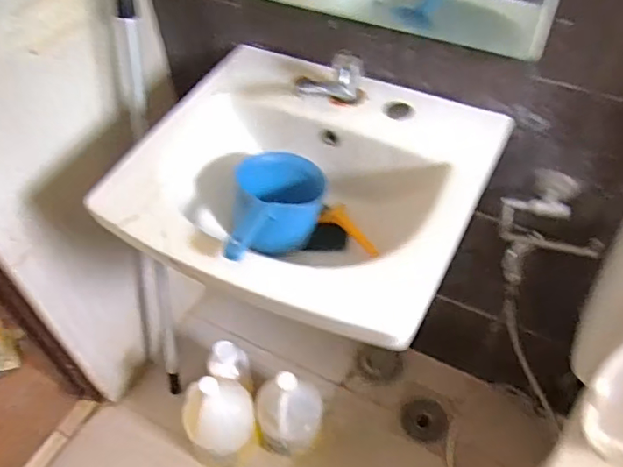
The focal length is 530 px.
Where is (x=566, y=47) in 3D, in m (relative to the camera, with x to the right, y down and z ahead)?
(0.335, -0.244, 0.699)

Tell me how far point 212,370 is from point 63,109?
0.66 m

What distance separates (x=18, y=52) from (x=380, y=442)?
1.09 meters

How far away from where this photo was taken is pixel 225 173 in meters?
0.87

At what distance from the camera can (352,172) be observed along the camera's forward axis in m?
0.85

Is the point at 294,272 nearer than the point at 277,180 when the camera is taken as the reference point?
Yes

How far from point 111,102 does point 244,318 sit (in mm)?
710

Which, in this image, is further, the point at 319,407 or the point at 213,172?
the point at 319,407

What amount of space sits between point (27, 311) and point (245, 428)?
0.52m

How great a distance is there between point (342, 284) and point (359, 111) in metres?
0.31

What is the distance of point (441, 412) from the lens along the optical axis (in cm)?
136.3

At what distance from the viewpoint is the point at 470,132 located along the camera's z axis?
789 mm

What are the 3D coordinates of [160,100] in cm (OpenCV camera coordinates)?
(-30.6, -27.1, 109.3)

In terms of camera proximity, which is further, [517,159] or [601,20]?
[517,159]

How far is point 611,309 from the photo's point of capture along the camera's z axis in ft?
2.66

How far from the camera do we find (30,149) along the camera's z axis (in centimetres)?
88.8

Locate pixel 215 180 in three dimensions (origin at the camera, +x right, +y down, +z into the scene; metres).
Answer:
(-0.154, -0.086, 0.861)

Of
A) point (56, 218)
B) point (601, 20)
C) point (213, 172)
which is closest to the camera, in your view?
point (601, 20)

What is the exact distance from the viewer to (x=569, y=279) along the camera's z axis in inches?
40.10

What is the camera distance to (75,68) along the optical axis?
0.92m

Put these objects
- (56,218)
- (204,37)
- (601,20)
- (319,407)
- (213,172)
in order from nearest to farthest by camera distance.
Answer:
1. (601,20)
2. (213,172)
3. (56,218)
4. (204,37)
5. (319,407)

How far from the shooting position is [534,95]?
773 millimetres

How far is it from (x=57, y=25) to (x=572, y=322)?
3.473ft
